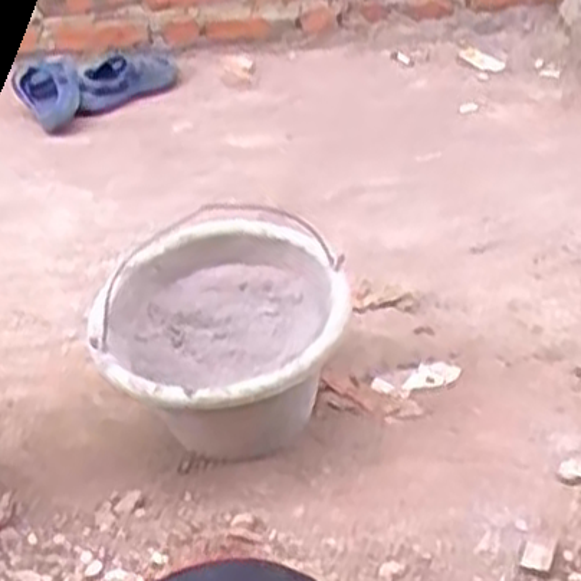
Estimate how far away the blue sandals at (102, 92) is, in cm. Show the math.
Edges: (29, 113), (171, 59)
Real size ≈ 24.2 cm
Size in pixels = √((171 - 29)² + (113 - 59)²) = 152 px
Focal length ≈ 1060 px
Distance from the camera = focal length × real size / size in pixels = 1060 × 24.2 / 152 = 168.8 cm
